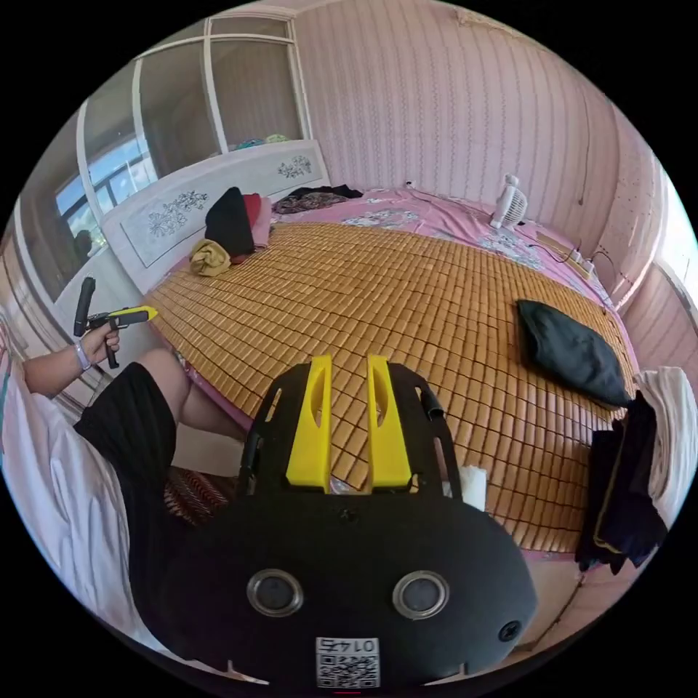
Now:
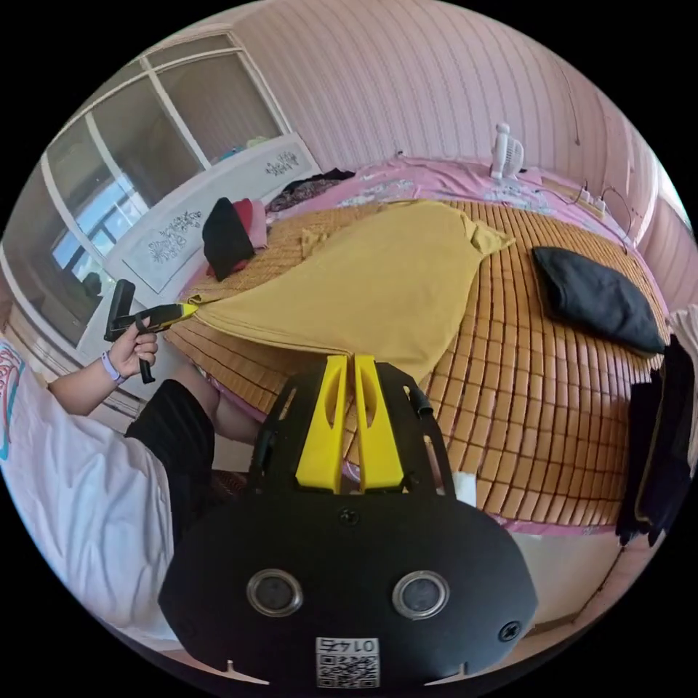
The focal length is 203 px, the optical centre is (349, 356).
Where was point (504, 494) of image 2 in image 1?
hidden
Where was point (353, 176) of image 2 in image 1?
[361, 196]
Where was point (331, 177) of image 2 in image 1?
[339, 193]
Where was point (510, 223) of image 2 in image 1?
[501, 273]
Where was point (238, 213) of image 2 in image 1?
[246, 206]
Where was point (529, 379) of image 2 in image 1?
[502, 417]
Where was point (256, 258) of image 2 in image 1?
[254, 256]
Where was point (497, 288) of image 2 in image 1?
[482, 332]
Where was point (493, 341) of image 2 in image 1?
[474, 380]
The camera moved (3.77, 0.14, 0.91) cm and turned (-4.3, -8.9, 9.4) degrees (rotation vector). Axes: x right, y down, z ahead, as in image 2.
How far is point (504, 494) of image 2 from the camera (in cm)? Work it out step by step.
Same point in image 1: hidden, so can't triangulate
Estimated depth ~ 14.9 cm
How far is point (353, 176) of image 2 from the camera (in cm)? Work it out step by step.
Same point in image 1: (361, 196)
Lens distortion: too large to triangulate
Estimated depth ~ 97.1 cm
